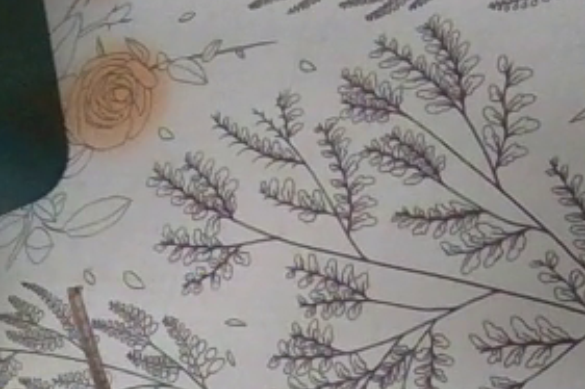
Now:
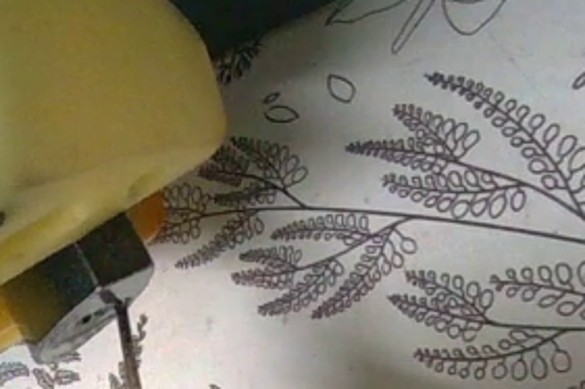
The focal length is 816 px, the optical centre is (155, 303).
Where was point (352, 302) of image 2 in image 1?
out of view
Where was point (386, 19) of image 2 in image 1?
[2, 252]
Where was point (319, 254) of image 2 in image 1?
out of view
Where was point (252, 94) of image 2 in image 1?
out of view
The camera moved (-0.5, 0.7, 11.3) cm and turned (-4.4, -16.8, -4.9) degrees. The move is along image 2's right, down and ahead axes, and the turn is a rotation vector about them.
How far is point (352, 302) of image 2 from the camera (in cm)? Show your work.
Match in image 1: out of view, so can't triangulate
Depth by eye ≈ 10.8 cm
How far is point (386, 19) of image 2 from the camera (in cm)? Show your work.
Match in image 1: (2, 252)
Lens distortion: small
With the camera's turn undone = (2, 252) rotated by (4.4, 16.8, 4.9) degrees = (251, 187)
Disparity in y = 187 - 19 = 168 px
Pixels from centre = 187 - 303 = -116 px
Depth = (focal length × move down - pixels from centre × move ahead) / disparity = (816 × 0.7 - (-116) × 11.3) / 168 = (571.2 - (-1310.8)) / 168 = 1882 / 168 = 11.2 cm
